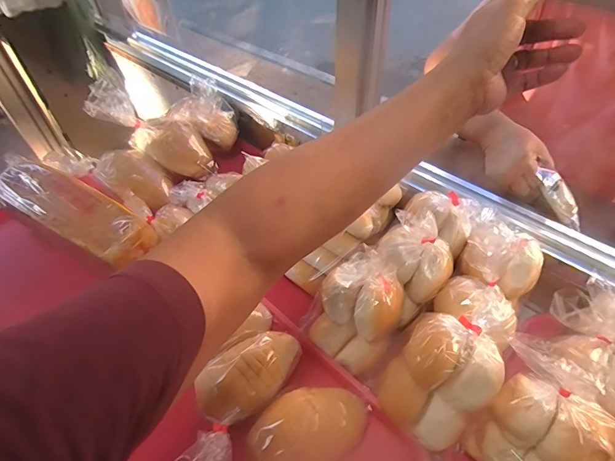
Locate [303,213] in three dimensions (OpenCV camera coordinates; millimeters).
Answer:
(-3, -12, 270)

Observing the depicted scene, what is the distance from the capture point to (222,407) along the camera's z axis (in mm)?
468

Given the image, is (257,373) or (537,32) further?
(257,373)

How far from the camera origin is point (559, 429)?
382mm

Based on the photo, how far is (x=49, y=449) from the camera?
15.8cm

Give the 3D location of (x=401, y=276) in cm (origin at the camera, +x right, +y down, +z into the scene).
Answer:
(12.6, 6.1, 50.5)

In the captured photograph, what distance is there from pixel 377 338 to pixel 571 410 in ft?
0.680

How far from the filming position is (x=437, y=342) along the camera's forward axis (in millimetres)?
414

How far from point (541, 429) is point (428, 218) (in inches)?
10.04

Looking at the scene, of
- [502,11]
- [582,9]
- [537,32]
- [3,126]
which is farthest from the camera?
[3,126]

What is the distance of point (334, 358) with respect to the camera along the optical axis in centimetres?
51.4

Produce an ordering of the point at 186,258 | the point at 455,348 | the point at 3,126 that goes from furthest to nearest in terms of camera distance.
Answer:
the point at 3,126
the point at 455,348
the point at 186,258

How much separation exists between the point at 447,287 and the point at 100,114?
27.97 inches

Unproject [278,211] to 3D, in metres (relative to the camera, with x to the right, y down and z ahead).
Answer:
(-0.020, -0.013, 0.267)

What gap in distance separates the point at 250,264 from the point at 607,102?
73.2 cm

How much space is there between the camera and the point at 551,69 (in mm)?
328

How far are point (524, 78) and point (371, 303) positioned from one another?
11.11 inches

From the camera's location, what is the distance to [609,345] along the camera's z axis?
0.437 metres

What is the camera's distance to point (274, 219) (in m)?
0.266

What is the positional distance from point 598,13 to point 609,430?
63.6cm

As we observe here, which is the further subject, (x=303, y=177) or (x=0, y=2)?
(x=0, y=2)

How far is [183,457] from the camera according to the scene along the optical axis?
425 millimetres
